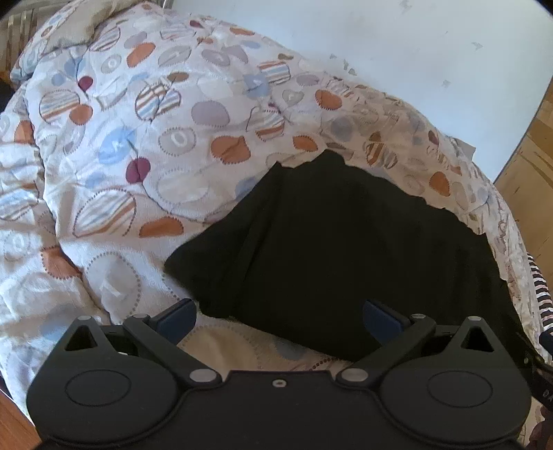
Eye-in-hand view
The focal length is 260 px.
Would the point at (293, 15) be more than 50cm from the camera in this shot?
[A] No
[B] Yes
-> [B] Yes
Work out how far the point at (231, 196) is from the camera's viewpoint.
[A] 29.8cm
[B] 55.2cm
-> [A] 29.8cm
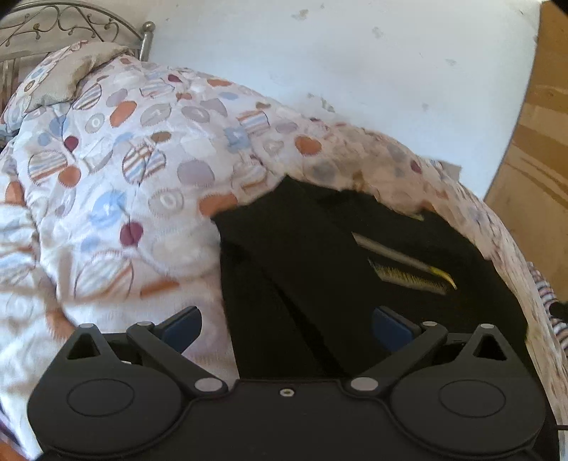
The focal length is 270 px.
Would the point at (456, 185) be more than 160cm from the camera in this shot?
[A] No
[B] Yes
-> [A] No
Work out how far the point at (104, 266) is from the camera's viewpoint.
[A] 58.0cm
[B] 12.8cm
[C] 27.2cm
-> [C] 27.2cm
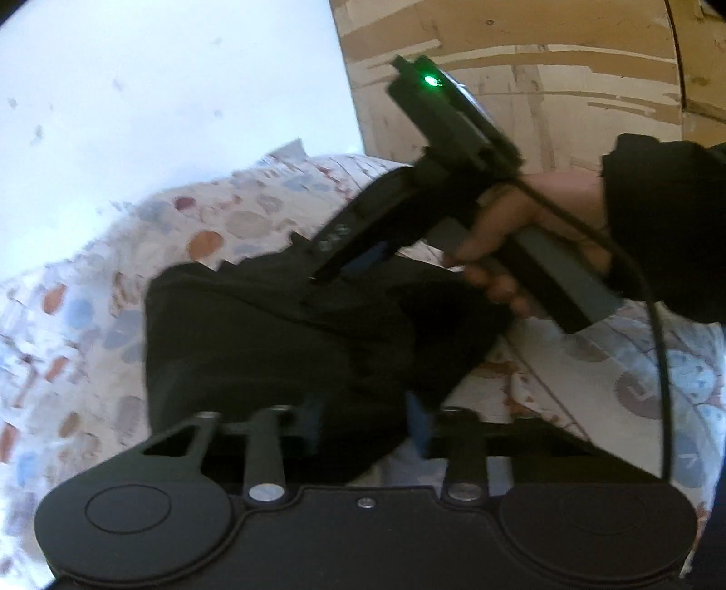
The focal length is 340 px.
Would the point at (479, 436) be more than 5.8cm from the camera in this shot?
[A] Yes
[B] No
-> [A] Yes
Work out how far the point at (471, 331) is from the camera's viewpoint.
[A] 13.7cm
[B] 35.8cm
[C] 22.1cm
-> [C] 22.1cm
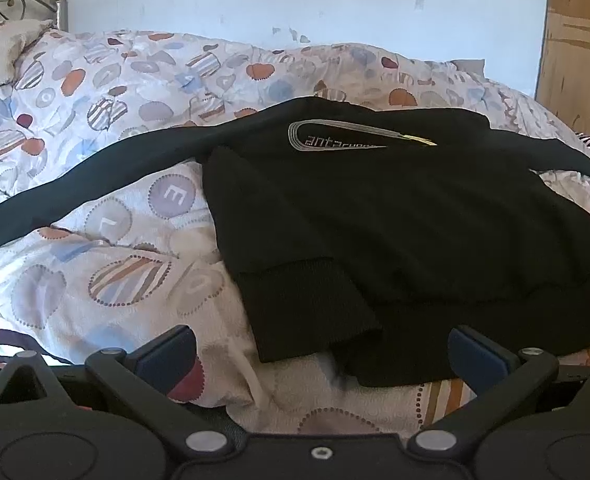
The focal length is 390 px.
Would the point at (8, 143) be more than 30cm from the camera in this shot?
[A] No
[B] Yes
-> [B] Yes
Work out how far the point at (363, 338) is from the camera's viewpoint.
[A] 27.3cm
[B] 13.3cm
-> [A] 27.3cm
